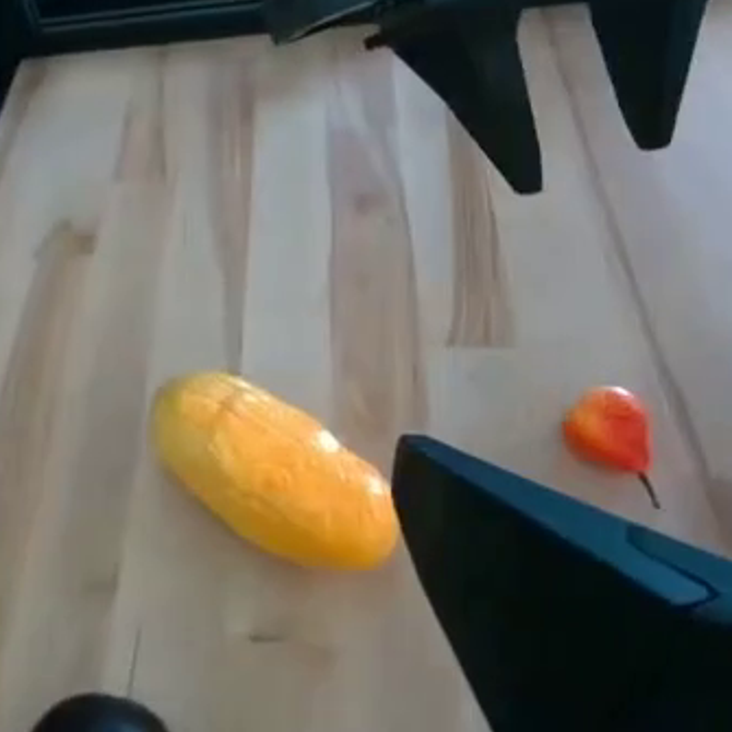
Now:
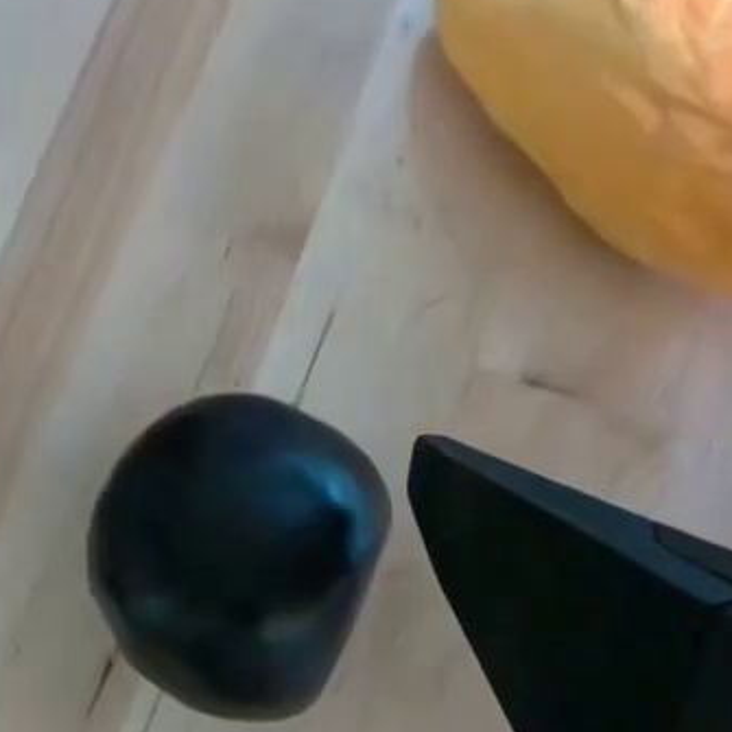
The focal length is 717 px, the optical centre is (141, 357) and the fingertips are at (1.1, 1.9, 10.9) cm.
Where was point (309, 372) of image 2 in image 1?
[133, 665]
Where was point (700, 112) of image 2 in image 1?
[254, 497]
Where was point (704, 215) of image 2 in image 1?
[286, 539]
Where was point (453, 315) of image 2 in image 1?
[206, 609]
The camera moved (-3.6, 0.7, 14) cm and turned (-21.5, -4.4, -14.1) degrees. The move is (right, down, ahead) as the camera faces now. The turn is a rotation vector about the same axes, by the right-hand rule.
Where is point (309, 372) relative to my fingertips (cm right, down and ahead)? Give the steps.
In image 1: (133, 665)
Lens distortion: small
Corrected for the turn = (133, 665) rotated by (21.5, 4.4, 14.1) degrees = (149, 378)
Disparity in x = 149 - 309 = -160 px
Pixels from centre = 149 - 141 = 8 px
Depth = (focal length * move right - pixels from centre * move ahead) / disparity = (717 * (-3.6) - 8 * 14) / (-160) = (-2581.2 - 112) / (-160) = -2693.2 / (-160) = 16.8 cm
Right of the camera = (x - centre x) * depth / focal length = (309 - 141) * 16.8 / 717 = 3.9 cm
Down from the camera = (y - centre y) * depth / focal length = (372 - 357) * 16.8 / 717 = 0.4 cm
From the fingertips = (right, down, depth) - fingertips = (3.9, 0.4, 16.8) - (1.1, 1.9, 10.9) = (2.8, -1.5, 5.9) cm
If I closed now, would that point be between the fingertips? no
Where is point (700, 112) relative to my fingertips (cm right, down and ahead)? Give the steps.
In image 1: (254, 497)
Lens distortion: small
Corrected for the turn = (254, 497) rotated by (21.5, 4.4, 14.1) degrees = (305, 258)
Disparity in x = 305 - 700 = -395 px
Pixels from centre = 305 - 141 = 164 px
Depth = (focal length * move right - pixels from centre * move ahead) / disparity = (717 * (-3.6) - 164 * 14) / (-395) = (-2581.2 - 2296) / (-395) = -4877.2 / (-395) = 12.3 cm
Right of the camera = (x - centre x) * depth / focal length = (700 - 141) * 12.3 / 717 = 9.6 cm
Down from the camera = (y - centre y) * depth / focal length = (112 - 357) * 12.3 / 717 = -4.2 cm
From the fingertips = (right, down, depth) - fingertips = (9.6, -4.2, 12.3) - (1.1, 1.9, 10.9) = (8.5, -6.1, 1.4) cm
If I closed now, would that point be between the fingertips? no
